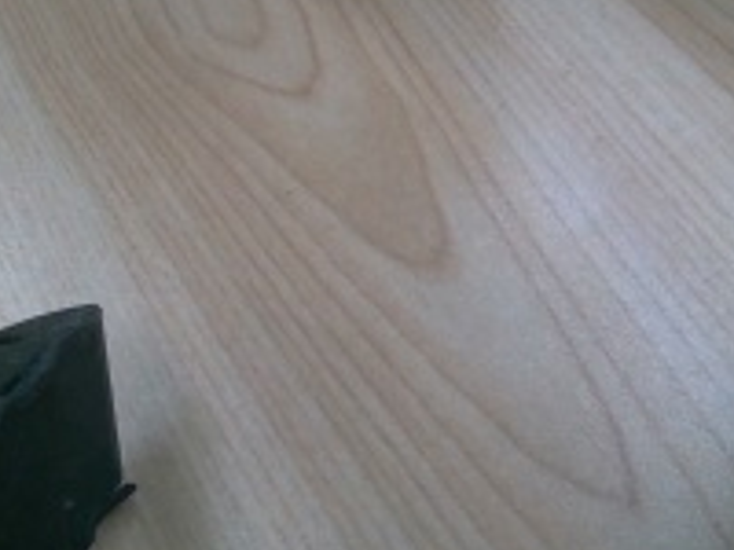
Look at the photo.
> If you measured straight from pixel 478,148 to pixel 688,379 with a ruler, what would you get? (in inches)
1.8 inches.
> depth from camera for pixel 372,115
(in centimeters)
12.2 centimeters.
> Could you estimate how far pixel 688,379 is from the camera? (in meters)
0.100 meters.
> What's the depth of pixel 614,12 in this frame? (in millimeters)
130 millimeters.
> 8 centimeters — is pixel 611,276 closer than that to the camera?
No.
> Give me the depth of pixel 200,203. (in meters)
0.116 meters.
